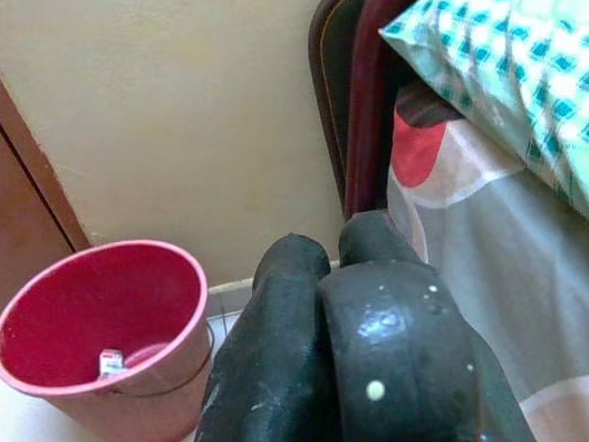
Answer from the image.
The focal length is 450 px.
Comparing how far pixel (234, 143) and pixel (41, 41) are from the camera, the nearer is pixel (41, 41).
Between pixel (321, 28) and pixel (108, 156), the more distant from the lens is pixel (108, 156).
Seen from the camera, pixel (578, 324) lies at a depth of 311 millimeters.
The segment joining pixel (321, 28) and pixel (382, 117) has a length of 138 millimeters.
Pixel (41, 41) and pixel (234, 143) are 283 millimeters apart.
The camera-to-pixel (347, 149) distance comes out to 658 millimeters.
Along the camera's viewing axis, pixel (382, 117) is 588 millimeters out.
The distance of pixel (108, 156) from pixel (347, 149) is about 364 millimeters.
